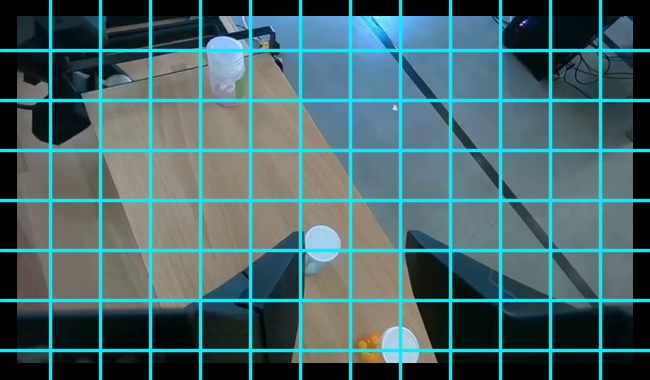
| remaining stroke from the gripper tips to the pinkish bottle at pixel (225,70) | 8.5 inches |
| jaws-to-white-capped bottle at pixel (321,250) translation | left by 0.7 inches; down by 2.5 inches; forward by 3.9 inches |
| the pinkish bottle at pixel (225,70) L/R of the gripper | left |
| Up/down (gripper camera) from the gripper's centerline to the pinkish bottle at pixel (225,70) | up |
